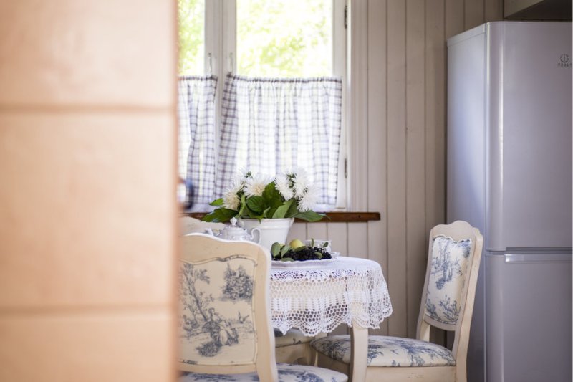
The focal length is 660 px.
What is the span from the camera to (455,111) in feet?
11.4

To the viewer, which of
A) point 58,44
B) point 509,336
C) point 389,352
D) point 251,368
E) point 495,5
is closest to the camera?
point 58,44

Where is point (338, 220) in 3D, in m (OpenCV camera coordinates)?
(0.28, 0.16, 3.54)

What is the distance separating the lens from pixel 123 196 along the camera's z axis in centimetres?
41

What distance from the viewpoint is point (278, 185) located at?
8.59 ft

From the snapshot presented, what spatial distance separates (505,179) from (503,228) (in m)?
0.23

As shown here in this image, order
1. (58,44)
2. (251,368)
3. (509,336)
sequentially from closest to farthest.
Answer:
1. (58,44)
2. (251,368)
3. (509,336)

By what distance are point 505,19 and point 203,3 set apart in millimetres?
1669

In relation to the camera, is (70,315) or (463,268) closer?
(70,315)

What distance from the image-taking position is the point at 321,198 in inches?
143

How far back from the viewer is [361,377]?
2.44 meters

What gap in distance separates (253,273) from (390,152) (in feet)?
6.29

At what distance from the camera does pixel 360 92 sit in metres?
3.60

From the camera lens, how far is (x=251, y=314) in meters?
1.92

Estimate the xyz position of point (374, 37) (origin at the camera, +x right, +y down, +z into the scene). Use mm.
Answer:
(483, -836, 3605)

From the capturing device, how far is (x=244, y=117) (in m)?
3.60

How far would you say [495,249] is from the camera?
311cm

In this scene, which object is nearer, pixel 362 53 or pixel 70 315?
pixel 70 315

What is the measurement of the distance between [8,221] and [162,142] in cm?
10

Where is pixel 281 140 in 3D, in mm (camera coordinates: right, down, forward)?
(-29, -275, 3627)

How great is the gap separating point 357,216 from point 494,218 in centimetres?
74

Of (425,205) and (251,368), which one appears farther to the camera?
(425,205)

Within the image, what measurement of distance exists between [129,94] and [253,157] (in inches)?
125
